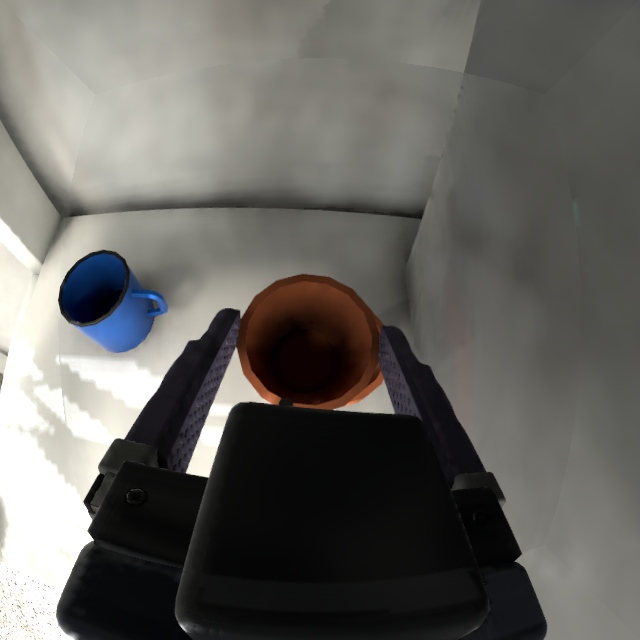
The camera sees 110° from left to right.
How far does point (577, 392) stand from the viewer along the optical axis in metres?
0.103

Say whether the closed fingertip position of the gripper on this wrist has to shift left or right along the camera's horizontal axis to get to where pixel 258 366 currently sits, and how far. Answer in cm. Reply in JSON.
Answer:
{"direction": "left", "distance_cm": 2.8}

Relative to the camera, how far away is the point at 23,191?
27.8 cm

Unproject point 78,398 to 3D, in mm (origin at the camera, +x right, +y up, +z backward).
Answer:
(-258, -84, -285)

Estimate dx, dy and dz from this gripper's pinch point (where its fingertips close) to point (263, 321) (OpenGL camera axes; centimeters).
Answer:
(-2.6, 0.5, -1.4)

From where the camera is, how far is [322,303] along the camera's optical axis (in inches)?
7.54

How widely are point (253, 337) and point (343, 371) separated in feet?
0.197

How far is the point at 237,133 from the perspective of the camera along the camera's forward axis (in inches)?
12.54

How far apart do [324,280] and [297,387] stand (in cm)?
8.0

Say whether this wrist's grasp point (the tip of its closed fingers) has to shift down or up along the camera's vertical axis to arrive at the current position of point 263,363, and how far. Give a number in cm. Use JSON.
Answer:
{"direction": "down", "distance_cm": 1.9}

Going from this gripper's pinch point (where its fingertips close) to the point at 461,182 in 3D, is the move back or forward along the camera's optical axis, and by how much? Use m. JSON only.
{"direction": "forward", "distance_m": 0.039}

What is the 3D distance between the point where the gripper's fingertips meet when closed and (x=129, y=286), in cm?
19.7

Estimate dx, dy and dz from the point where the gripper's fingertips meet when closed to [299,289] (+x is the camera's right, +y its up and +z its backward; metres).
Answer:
(-0.006, 0.023, -0.010)

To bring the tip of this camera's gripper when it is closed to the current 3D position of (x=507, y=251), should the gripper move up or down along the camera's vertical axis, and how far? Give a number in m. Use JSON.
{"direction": "up", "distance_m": 0.043}

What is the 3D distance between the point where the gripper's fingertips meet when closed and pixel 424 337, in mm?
176

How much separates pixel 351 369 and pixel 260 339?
0.179 feet

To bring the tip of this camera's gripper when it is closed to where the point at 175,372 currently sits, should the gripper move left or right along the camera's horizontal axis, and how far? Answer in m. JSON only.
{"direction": "left", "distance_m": 0.044}

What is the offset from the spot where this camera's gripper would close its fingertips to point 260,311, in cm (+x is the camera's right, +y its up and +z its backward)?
(-2.6, 1.1, -0.3)

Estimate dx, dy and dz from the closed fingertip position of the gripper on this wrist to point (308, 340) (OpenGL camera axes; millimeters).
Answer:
(-3, -8, -57)

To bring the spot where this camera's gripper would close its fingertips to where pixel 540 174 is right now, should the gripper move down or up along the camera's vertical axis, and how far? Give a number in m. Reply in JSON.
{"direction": "up", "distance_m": 0.073}
